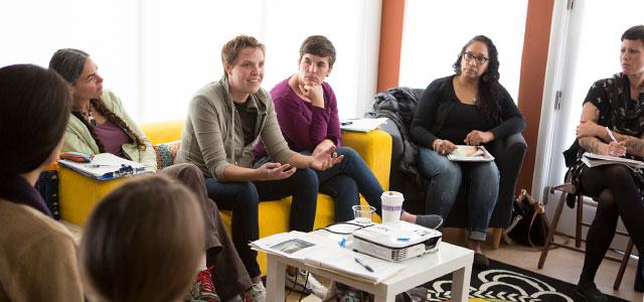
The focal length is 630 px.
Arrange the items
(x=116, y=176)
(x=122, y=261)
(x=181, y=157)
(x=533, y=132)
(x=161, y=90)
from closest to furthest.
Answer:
(x=122, y=261), (x=116, y=176), (x=181, y=157), (x=161, y=90), (x=533, y=132)

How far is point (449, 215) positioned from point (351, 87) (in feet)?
5.27

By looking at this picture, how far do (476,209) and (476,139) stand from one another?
43 cm

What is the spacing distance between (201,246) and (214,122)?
177 centimetres

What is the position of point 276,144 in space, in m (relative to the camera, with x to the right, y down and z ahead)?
(-0.22, -0.03, 2.97)

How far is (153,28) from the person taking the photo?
131 inches

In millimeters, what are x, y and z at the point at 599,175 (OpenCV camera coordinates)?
(1348, 120, 3057)

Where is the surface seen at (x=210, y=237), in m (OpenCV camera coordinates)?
(-0.40, 0.31, 2.28)

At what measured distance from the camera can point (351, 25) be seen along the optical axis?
4.69 metres

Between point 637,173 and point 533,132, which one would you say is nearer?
point 637,173

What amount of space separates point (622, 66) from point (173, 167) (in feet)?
7.68

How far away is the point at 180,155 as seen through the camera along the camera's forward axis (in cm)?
280

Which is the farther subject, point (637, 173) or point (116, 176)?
point (637, 173)

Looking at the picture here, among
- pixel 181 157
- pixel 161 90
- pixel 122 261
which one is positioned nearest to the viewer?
pixel 122 261

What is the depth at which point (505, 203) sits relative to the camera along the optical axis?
3.57m

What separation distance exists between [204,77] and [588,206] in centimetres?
249

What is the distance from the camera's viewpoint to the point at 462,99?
12.2 feet

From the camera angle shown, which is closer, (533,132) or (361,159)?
(361,159)

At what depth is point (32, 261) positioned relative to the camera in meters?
1.11

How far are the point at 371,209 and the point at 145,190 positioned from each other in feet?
4.96

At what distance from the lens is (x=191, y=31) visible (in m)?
3.52

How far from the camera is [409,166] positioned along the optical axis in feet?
11.7

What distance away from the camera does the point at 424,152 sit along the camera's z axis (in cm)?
362
